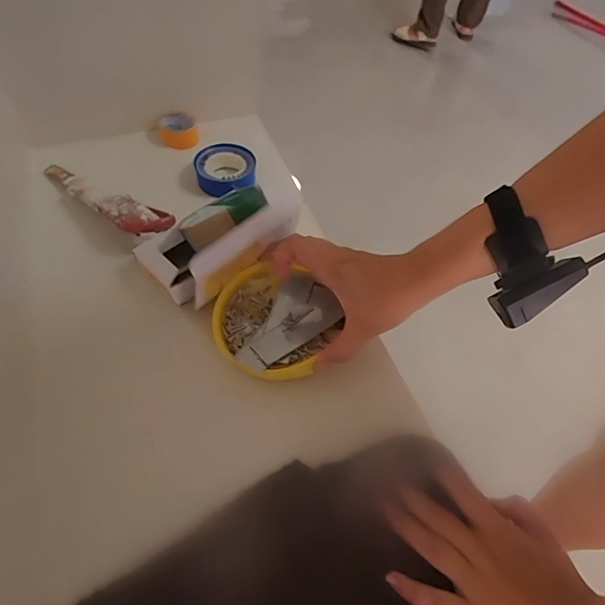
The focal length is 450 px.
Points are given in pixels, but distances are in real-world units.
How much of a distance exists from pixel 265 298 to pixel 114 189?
1.240ft

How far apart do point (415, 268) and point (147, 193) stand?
48.5 centimetres

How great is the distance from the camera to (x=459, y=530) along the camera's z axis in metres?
0.302

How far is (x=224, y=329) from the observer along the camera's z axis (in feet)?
1.305

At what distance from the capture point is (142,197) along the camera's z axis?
0.682 metres

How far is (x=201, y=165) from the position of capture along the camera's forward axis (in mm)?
515

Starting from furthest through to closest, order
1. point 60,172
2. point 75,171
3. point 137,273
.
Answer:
point 75,171
point 60,172
point 137,273

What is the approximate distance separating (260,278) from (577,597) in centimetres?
32.3

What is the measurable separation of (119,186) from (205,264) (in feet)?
1.261

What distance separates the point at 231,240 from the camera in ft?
1.187

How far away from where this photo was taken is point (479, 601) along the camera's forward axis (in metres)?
0.274

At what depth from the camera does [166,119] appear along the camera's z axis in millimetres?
572

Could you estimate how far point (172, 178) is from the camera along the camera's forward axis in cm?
67.8

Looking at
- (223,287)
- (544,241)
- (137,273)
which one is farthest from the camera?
(137,273)

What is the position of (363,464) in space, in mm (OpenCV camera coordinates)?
(45, 120, 333)

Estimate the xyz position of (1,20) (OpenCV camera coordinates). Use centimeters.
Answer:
(-28.6, -26.8, 42.7)

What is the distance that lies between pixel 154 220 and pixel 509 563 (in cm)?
38.8

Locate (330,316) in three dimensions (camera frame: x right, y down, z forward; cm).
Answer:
(2.6, 1.3, 41.9)

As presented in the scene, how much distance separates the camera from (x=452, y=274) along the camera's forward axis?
0.340m

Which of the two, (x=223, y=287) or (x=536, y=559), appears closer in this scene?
(x=536, y=559)

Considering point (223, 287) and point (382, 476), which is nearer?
point (382, 476)

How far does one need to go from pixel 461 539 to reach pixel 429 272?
18.5 cm

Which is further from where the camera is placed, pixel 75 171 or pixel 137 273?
pixel 75 171
